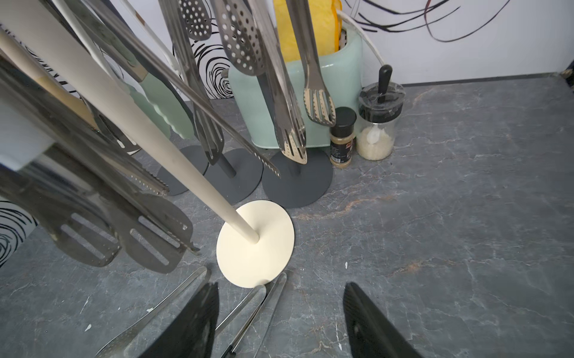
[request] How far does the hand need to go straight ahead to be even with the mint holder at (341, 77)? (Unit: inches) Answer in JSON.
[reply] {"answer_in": 10.3}
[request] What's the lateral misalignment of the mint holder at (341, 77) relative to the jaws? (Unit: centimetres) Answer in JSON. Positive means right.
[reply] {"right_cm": 8.6}
